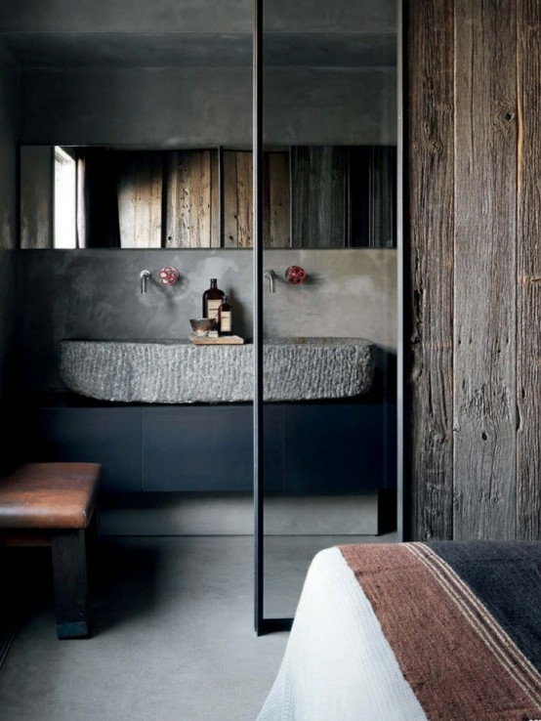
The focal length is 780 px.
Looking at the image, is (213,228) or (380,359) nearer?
(380,359)

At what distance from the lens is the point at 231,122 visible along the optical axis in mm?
4086

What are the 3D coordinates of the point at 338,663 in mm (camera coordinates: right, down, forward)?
(102, 455, 1176)

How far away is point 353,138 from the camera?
2.70 meters

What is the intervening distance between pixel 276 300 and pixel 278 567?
94cm

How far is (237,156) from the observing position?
4023 millimetres

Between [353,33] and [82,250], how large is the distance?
205cm

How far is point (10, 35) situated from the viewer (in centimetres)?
368

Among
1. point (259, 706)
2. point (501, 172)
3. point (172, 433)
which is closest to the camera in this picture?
point (259, 706)

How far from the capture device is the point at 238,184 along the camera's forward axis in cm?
399

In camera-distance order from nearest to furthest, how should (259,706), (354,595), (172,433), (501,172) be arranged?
(354,595) < (259,706) < (501,172) < (172,433)

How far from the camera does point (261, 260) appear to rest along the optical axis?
8.98 ft

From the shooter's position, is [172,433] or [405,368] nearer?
[405,368]

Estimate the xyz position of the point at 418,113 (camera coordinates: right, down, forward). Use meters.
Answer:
(0.50, -0.84, 2.67)

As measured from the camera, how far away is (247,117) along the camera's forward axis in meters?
4.07

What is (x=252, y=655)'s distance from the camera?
257 centimetres

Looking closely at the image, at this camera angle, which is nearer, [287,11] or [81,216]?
[287,11]

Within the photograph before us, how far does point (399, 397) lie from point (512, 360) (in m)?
0.40

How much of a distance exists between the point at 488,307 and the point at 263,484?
0.98 m

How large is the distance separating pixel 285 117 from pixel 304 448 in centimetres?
117

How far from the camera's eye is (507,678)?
1.01 meters

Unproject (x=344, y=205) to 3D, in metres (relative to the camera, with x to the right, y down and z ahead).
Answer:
(0.26, -0.54, 2.74)

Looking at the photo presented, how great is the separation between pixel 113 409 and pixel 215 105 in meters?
1.67
